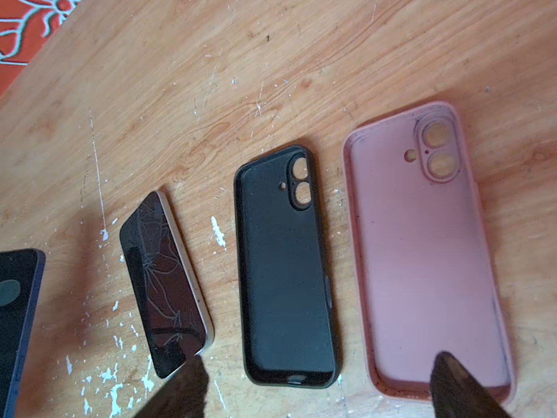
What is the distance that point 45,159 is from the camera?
0.493m

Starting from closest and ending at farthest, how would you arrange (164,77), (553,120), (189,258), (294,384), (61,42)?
(553,120), (294,384), (189,258), (164,77), (61,42)

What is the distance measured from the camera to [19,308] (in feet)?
1.021

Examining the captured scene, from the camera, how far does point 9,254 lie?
33.4 centimetres

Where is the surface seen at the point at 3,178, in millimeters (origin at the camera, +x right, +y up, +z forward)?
(-456, 49, 582)

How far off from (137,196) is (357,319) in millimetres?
263

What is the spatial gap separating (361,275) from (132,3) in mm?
427

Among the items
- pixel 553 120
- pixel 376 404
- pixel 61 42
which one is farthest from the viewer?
pixel 61 42

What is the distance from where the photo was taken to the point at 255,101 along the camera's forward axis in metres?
0.260

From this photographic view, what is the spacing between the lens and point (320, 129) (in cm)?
21.8

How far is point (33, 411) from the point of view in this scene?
409 millimetres

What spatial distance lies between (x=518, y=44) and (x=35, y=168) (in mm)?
607

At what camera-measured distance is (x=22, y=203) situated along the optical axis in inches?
20.48

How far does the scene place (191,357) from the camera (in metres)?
0.259

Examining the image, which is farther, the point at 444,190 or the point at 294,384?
the point at 294,384

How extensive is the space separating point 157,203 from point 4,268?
157mm

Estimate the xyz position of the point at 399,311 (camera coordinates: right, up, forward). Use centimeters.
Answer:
(7.2, -5.6, 17.1)

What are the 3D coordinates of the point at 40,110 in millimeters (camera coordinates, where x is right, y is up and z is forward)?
(-367, 145, 530)

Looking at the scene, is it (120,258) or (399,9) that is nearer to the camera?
(399,9)

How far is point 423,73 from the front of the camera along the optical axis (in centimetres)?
17.6

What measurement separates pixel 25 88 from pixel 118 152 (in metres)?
0.344

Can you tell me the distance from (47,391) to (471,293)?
0.466m

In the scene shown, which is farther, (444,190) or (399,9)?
(399,9)
